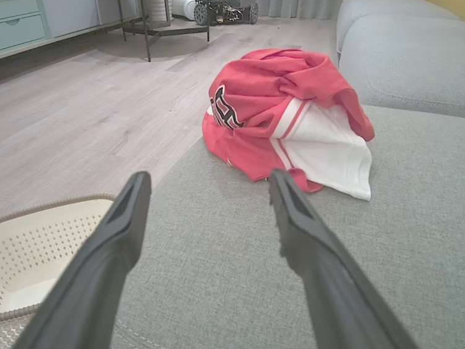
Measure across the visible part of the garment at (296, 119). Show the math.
Real size ≈ 18.7 cm
Edge pixels: (208, 108), (374, 130)
Size in pixels = √((374 − 208)² + (130 − 108)²) = 167 px
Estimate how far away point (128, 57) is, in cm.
215.7
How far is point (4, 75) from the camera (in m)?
1.875
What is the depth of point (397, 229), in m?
0.267
